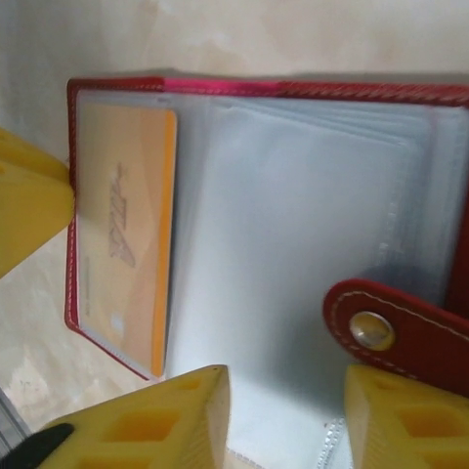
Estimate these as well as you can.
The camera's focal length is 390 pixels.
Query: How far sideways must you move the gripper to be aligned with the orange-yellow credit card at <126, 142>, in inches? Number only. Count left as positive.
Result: 2.0
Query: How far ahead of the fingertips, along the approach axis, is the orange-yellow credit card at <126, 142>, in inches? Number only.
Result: 2.2
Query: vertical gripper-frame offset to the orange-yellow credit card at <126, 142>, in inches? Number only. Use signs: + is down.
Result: -1.8
